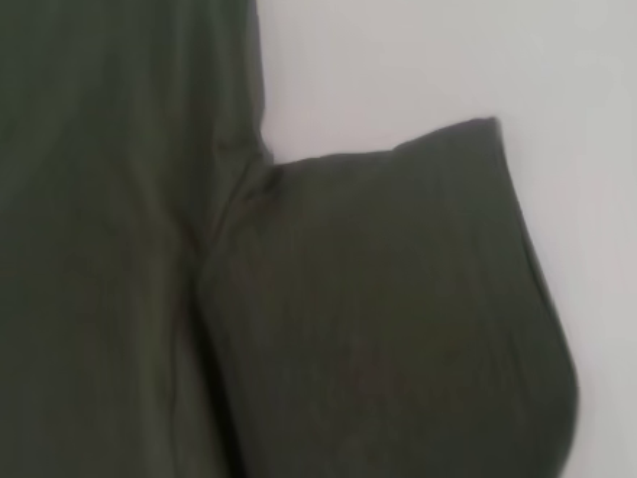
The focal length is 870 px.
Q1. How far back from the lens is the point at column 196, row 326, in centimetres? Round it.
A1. approximately 31 centimetres

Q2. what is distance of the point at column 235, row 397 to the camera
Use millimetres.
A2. approximately 296 millimetres

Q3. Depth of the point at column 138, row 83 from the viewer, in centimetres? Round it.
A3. approximately 37 centimetres

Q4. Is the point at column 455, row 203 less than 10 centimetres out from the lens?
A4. nope

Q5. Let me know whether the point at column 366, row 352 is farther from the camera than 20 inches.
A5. nope

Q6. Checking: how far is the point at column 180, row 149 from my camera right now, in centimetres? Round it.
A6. approximately 35 centimetres

